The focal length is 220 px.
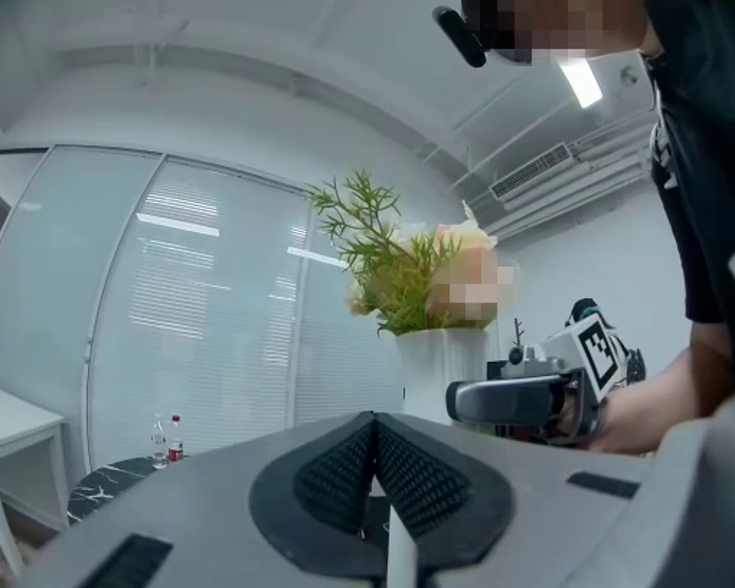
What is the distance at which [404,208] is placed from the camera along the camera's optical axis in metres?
1.998

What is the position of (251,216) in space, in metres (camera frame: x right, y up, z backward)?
(-0.741, 0.500, -1.272)

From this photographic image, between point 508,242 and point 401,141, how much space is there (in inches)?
73.85

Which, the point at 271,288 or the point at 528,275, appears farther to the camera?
the point at 528,275

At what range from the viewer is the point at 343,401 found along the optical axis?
122.2cm

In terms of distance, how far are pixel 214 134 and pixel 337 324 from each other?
1.689 meters

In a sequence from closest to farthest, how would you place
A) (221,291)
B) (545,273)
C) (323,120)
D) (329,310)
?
(221,291) < (329,310) < (323,120) < (545,273)

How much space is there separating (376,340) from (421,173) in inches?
79.68

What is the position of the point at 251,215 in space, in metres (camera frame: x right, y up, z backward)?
(-0.744, 0.511, -1.275)

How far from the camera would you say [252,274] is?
3.912 feet

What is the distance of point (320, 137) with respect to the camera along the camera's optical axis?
1.725 m

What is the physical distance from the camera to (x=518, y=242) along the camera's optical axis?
2481 millimetres

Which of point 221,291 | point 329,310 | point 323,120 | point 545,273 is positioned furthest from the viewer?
point 545,273

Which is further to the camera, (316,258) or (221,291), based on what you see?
(316,258)

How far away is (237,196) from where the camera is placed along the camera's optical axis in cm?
125.7

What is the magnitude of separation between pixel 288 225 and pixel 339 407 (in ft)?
3.945

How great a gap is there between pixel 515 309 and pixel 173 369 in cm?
309.7

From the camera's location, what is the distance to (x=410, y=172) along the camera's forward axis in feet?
7.308

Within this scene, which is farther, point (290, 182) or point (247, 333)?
point (290, 182)

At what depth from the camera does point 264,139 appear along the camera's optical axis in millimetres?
1441

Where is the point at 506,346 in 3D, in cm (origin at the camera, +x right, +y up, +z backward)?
(160.8, -59.6, -220.6)

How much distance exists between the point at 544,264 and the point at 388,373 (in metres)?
2.274

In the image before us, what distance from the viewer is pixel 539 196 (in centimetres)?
191.8
